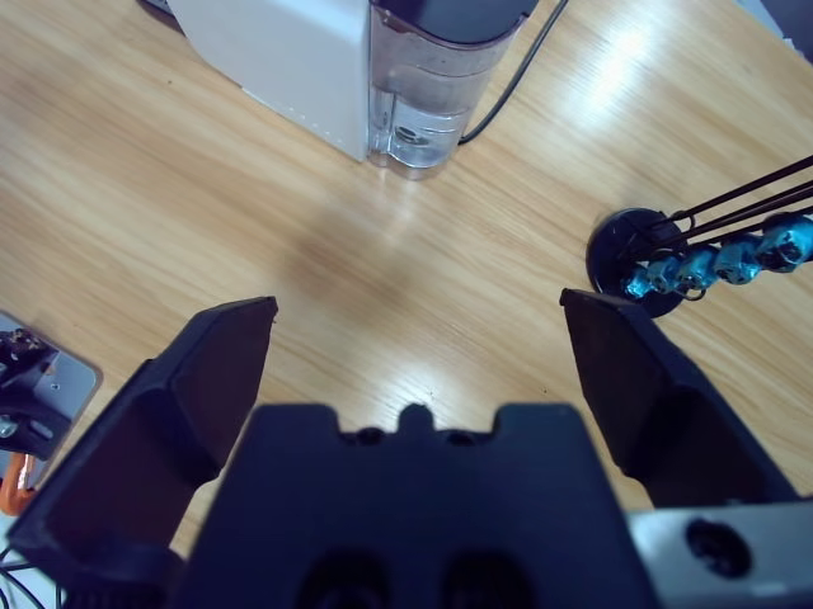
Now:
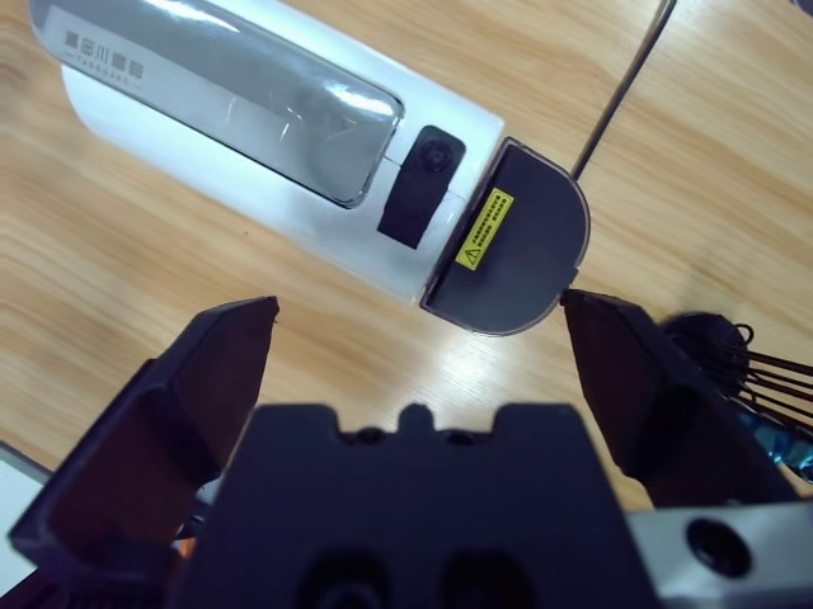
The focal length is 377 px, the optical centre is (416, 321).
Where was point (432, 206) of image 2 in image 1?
out of view
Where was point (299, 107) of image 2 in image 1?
out of view
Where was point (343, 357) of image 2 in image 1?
[273, 228]
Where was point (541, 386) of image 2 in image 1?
[495, 277]
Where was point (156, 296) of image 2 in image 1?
[52, 140]
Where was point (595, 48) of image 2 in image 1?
out of view
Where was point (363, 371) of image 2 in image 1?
[296, 246]
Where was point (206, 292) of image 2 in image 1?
[113, 140]
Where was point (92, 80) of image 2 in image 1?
out of view
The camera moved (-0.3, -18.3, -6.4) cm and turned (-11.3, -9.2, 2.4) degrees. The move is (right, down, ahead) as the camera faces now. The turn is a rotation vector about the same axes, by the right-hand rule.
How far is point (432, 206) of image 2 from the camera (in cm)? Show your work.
In image 1: out of view, so can't triangulate
Estimated depth ≈ 15.8 cm
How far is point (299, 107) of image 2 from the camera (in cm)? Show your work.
In image 1: out of view, so can't triangulate
Estimated depth ≈ 15.4 cm
